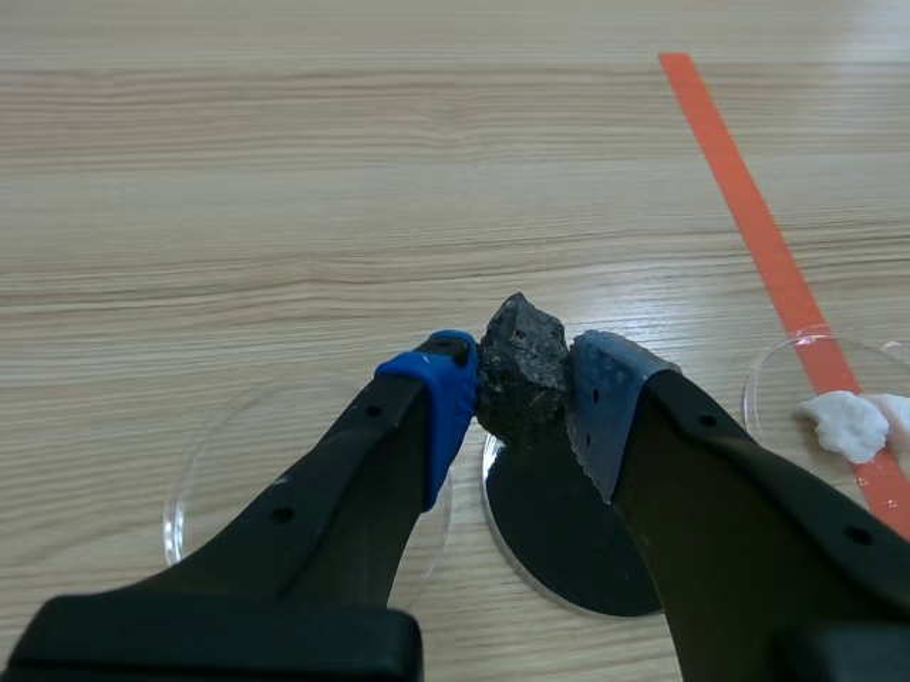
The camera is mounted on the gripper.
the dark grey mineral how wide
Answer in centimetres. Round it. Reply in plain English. The dark grey mineral measures 2 centimeters across.
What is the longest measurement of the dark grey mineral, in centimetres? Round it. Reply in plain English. The maximum extent of the dark grey mineral is roughly 4 centimeters.
